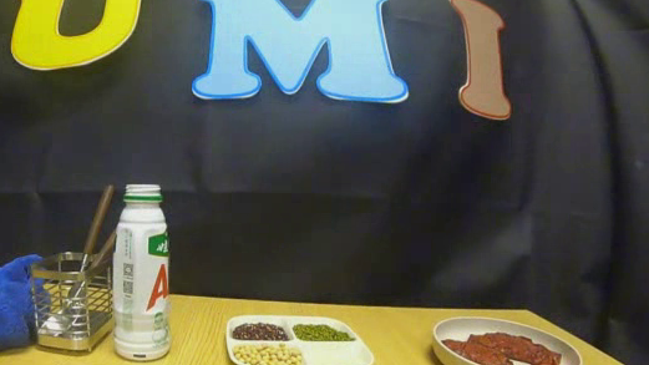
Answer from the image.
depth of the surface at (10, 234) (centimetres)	57.3
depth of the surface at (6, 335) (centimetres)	29.6
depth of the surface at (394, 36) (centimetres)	70.6
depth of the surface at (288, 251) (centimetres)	64.9
